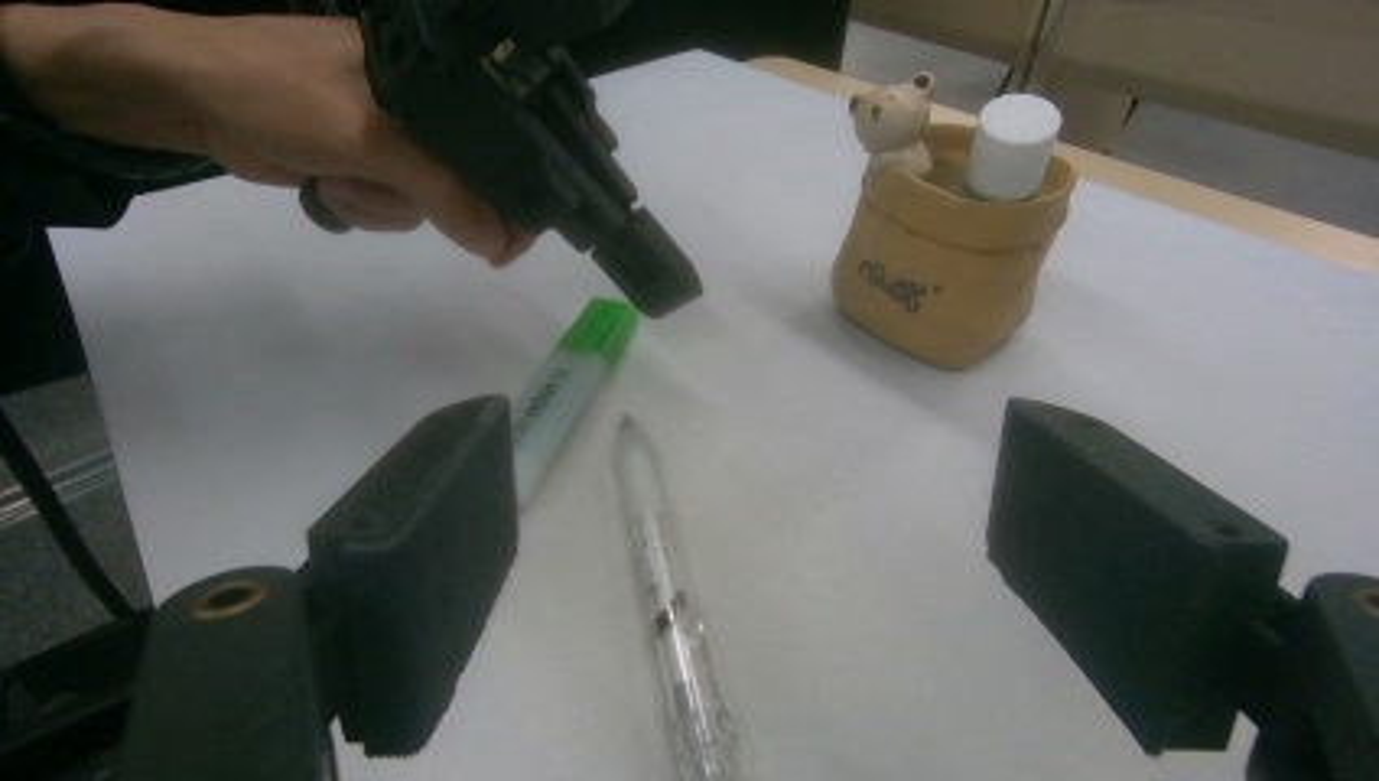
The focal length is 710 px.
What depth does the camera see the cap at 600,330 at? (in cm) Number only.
30.1

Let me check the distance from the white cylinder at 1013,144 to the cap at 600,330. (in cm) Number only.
16.9

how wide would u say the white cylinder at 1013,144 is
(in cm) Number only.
2.5

